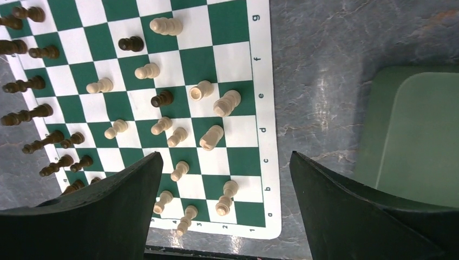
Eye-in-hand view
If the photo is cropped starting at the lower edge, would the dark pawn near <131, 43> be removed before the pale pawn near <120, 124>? no
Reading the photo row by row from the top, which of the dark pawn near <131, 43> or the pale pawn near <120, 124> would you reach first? the dark pawn
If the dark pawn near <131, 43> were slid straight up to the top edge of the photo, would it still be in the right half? no
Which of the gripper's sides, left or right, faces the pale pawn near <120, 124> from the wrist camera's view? left
